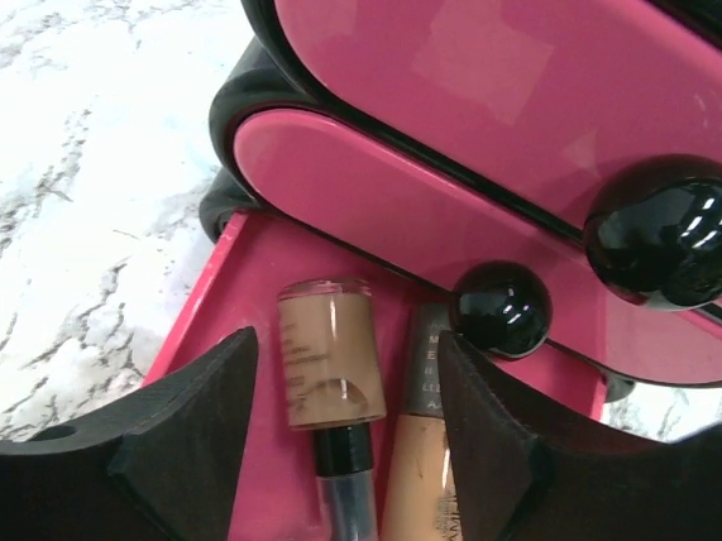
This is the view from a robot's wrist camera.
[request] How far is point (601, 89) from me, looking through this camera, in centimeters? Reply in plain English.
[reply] In this image, the depth of point (601, 89) is roughly 8.7 cm.
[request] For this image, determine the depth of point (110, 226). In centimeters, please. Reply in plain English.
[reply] Relative to the camera, point (110, 226) sits at a depth of 21.1 cm.
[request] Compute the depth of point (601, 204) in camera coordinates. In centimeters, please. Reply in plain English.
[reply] In this image, the depth of point (601, 204) is roughly 10.0 cm.
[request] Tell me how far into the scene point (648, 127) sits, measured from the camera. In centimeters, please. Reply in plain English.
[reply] Point (648, 127) sits 8.9 cm from the camera.
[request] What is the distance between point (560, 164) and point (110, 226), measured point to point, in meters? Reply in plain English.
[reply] The Euclidean distance from point (560, 164) to point (110, 226) measures 0.182 m.
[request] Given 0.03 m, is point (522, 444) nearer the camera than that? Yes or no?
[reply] No.
